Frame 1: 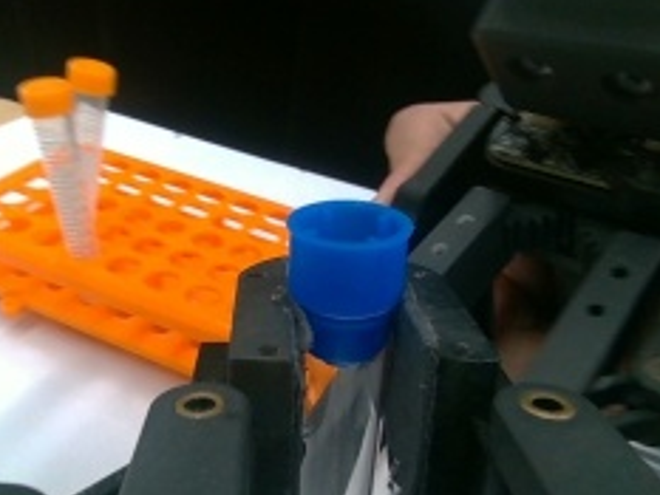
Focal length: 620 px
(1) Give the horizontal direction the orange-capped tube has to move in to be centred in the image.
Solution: right
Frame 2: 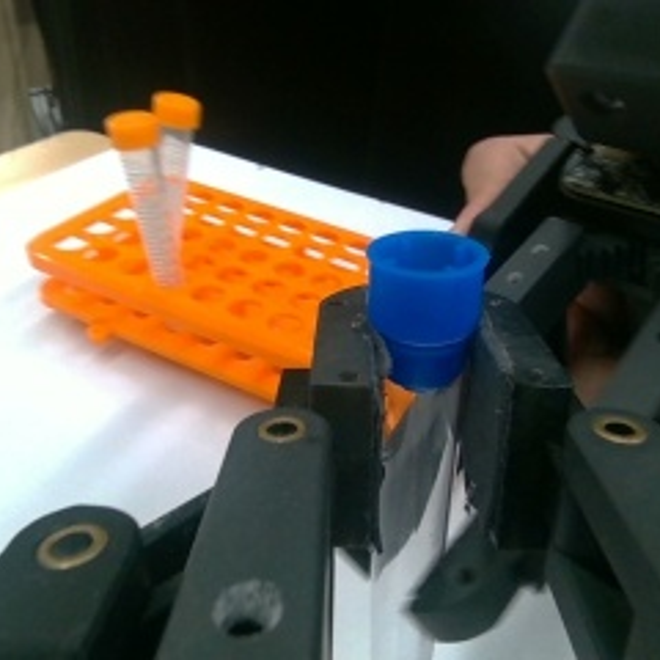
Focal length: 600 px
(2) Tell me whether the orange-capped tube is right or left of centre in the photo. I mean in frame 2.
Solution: left
